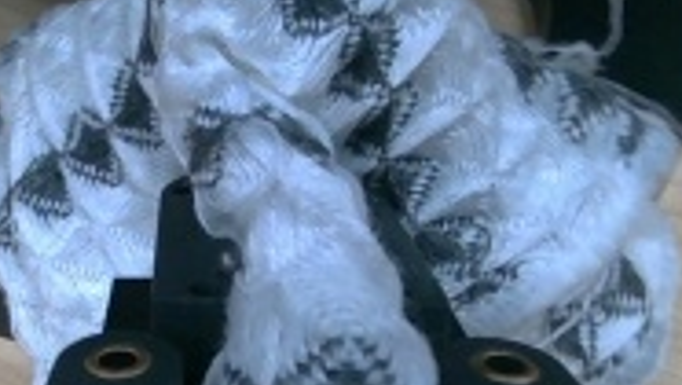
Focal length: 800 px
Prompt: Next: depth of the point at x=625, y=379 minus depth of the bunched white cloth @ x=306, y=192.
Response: Measured from the camera, the point at x=625, y=379 sits behind the bunched white cloth @ x=306, y=192 by 4.0 cm.

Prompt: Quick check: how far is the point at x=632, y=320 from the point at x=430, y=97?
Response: distance from the point at x=632, y=320 to the point at x=430, y=97 is roughly 4.4 cm

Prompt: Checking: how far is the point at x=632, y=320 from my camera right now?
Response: The depth of the point at x=632, y=320 is 12.4 cm.

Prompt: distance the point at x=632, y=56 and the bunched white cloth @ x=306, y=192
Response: Measured point to point, the point at x=632, y=56 and the bunched white cloth @ x=306, y=192 are 14.6 cm apart.

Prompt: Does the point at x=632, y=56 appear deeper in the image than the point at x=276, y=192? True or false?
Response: True.

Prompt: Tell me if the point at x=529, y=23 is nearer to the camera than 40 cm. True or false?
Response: True.

